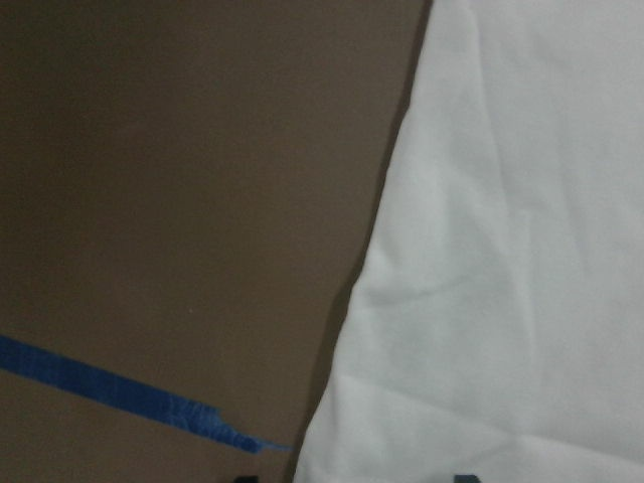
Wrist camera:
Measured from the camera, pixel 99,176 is 0.141 m away.
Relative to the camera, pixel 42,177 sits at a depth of 0.139 m.
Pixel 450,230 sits 0.148 m from the camera.
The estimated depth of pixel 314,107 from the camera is 0.144 m.
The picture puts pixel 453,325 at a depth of 0.150 m.
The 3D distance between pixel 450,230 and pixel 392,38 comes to 0.062 m.
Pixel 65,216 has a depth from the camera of 0.141 m.
